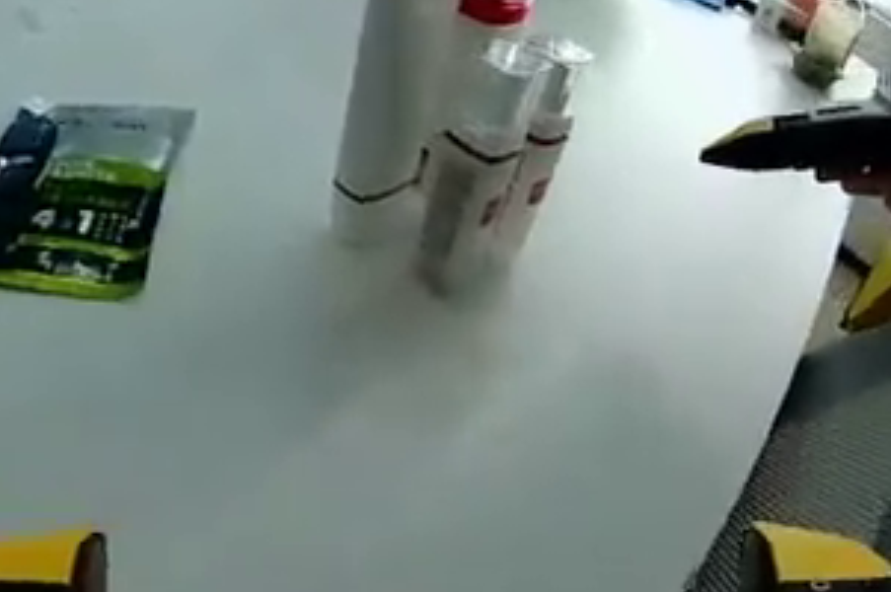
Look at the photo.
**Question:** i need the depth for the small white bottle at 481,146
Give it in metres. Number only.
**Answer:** 0.252

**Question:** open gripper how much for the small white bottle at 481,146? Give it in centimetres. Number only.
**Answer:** 3.7

